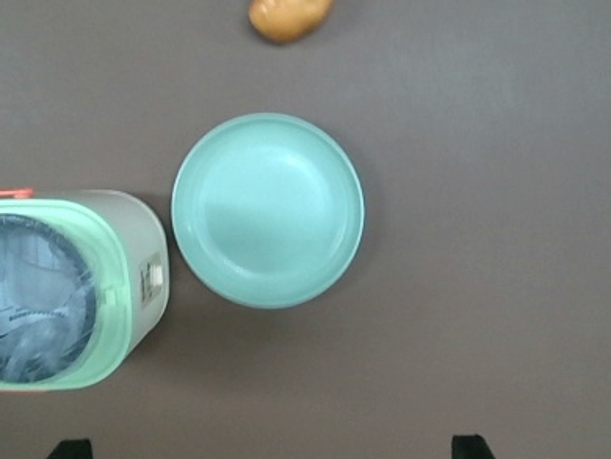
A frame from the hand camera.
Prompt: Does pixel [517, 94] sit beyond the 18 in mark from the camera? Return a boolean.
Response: True

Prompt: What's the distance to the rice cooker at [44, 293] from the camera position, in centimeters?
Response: Estimated at 50.8 cm.

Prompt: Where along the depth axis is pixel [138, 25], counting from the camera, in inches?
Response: About 24.8 in from the camera.

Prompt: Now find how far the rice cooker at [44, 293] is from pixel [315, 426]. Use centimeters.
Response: Just about 33.1 cm.

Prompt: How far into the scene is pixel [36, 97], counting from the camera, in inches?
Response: 25.5 in, roughly.

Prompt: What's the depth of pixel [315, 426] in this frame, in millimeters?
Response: The camera is 678 mm from pixel [315, 426].

